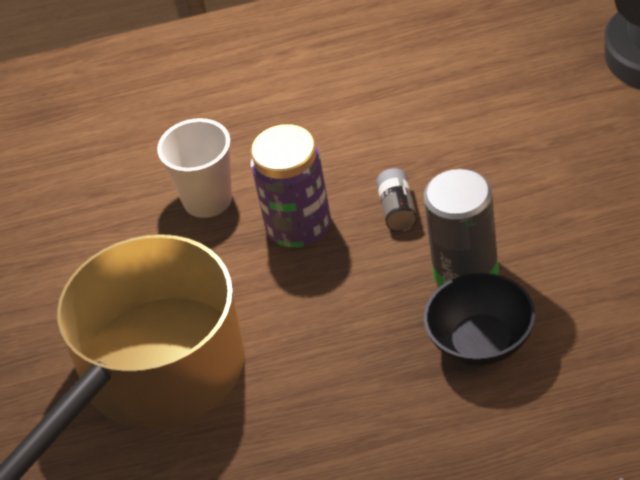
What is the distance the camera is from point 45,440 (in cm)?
159.9

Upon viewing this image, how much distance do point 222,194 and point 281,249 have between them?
90 millimetres

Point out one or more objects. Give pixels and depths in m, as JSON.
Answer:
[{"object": "jar", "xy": [290, 186], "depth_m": 1.790}, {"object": "cup", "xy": [199, 165], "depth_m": 1.926}]

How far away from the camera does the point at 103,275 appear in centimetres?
178.2

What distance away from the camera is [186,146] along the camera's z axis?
1.91 metres

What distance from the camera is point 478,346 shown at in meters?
1.74

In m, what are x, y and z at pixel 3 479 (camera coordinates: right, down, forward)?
(-0.276, 0.209, 1.558)

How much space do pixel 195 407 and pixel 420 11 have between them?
61.5cm

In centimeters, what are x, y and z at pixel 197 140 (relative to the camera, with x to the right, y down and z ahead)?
(-13.1, -10.6, 190.6)

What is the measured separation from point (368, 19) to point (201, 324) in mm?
482

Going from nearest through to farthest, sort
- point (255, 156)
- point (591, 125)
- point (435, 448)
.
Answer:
point (435, 448) < point (255, 156) < point (591, 125)

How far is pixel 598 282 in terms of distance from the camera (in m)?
1.78

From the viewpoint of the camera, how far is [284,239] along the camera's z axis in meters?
1.85

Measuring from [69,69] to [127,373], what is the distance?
55.9 centimetres

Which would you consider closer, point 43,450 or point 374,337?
point 43,450

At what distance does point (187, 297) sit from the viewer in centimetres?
182.8

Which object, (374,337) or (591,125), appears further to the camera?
(591,125)

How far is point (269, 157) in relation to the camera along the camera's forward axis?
1.79m
